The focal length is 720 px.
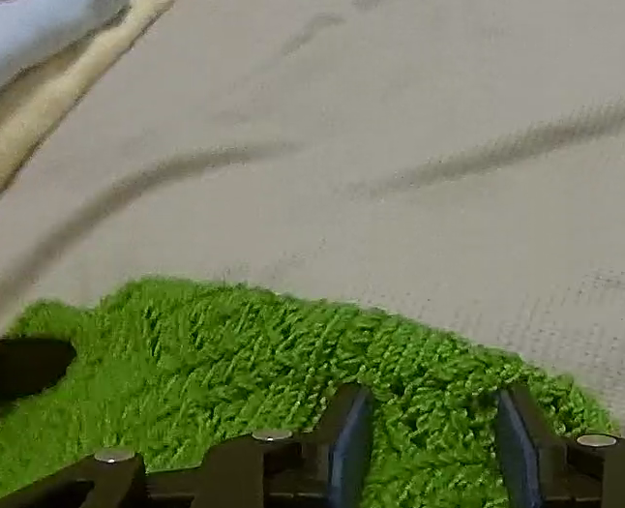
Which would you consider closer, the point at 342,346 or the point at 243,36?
the point at 342,346

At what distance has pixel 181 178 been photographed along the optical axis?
1.092 feet

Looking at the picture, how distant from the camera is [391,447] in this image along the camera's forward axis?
13.6 cm

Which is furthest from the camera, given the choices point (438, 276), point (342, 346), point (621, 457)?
point (438, 276)

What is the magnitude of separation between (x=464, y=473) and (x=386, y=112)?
0.21 metres

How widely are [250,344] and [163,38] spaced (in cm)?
38.4

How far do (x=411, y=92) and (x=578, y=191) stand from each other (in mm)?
108

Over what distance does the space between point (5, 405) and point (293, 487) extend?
0.14m

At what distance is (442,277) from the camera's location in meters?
0.23

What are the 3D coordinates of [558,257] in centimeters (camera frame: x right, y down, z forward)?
(7.7, 0.1, 21.6)

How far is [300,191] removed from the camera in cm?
29.3

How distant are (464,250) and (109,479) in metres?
0.17

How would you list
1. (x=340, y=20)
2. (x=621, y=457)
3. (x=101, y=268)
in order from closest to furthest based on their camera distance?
(x=621, y=457), (x=101, y=268), (x=340, y=20)

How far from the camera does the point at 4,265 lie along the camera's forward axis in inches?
13.32

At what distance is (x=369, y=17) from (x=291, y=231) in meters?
0.17

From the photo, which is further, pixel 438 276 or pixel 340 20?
pixel 340 20

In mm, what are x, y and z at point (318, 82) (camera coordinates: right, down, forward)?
(2, -86, 355)

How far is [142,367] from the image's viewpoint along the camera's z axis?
0.18 metres

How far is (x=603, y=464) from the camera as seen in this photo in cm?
9.0

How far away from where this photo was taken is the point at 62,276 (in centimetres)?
30.9

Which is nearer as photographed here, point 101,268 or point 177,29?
point 101,268

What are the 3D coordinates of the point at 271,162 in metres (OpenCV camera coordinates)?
(-0.019, -0.040, 0.317)

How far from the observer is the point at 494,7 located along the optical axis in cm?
34.9
